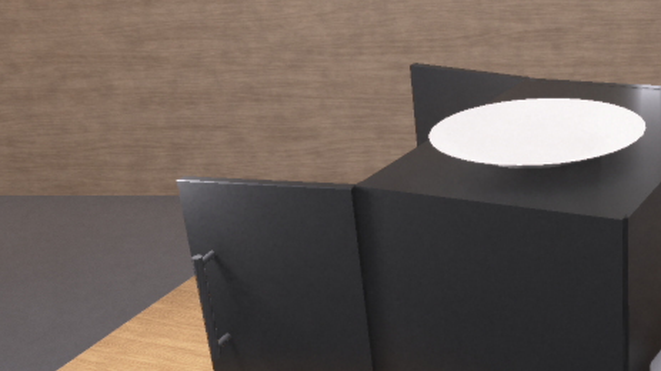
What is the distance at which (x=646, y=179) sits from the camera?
96.5 centimetres

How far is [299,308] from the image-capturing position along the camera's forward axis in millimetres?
1120

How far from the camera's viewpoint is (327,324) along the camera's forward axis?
111.2cm

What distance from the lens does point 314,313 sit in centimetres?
111.3

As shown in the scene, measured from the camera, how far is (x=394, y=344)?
1087 millimetres

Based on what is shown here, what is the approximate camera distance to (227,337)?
3.838 ft
